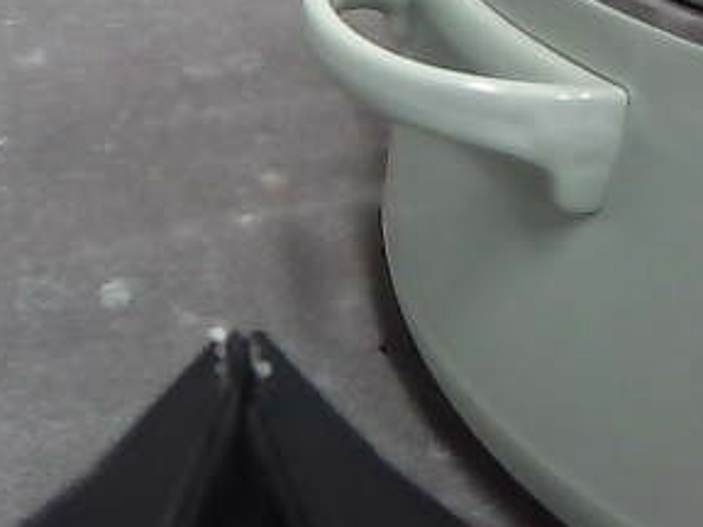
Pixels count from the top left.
Operator: What's the depth to the spot at pixel (521, 147)? Don't use digits.
Robot: nineteen centimetres
Operator: Are the camera and the spot at pixel (545, 30) separated by more than 45 centimetres?
Robot: no
Operator: If you measured from the camera, would the spot at pixel (115, 150) or the spot at pixel (677, 152) be closer?
Robot: the spot at pixel (677, 152)
Operator: Find the distance between the spot at pixel (438, 508) and the camera. Don't use digits.
Robot: nine centimetres
Operator: If I'm looking through this camera, how far away is the spot at pixel (13, 472)? Don't use digits.
Robot: twenty-seven centimetres
Operator: How far from the camera would you say the spot at pixel (37, 367) is? Don't use digits.
Robot: thirty centimetres
